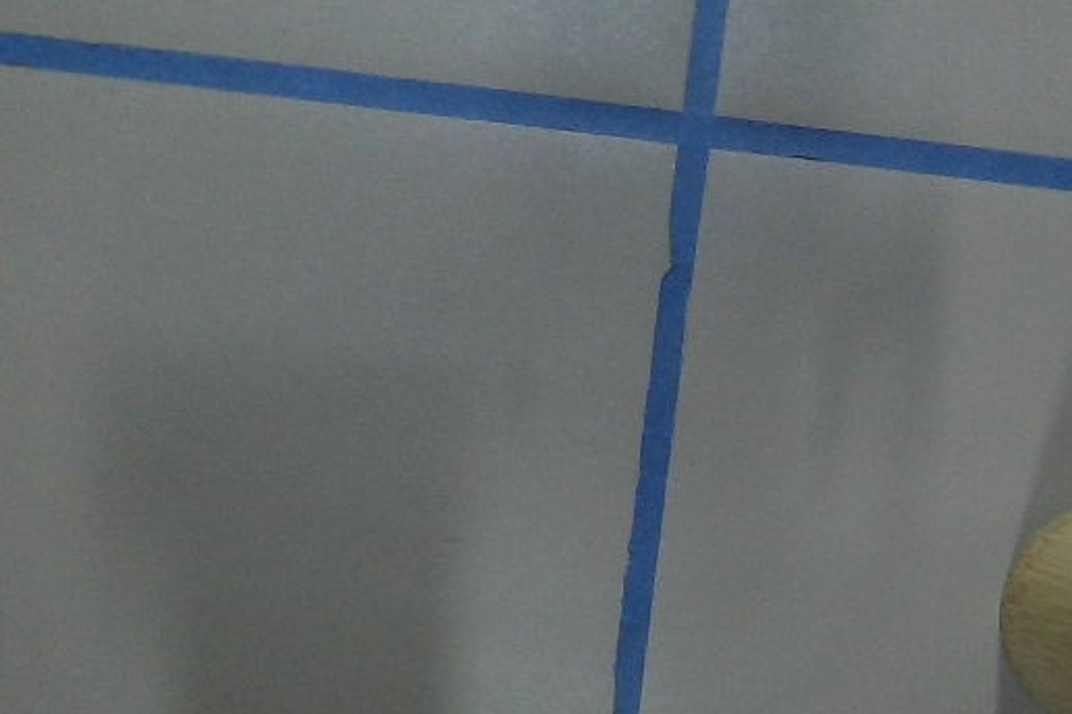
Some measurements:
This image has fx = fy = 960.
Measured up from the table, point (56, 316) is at 0.0 inches.
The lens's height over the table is 12.3 inches.
